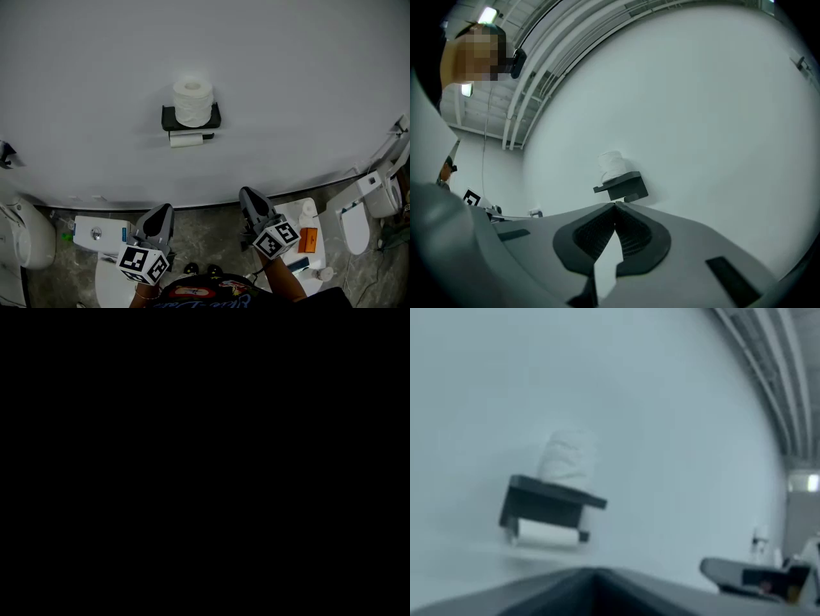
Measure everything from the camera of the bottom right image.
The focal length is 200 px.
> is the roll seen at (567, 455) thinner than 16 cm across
yes
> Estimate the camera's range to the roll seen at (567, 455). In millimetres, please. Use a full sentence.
Looking through the camera, the roll seen at (567, 455) is about 328 mm away.
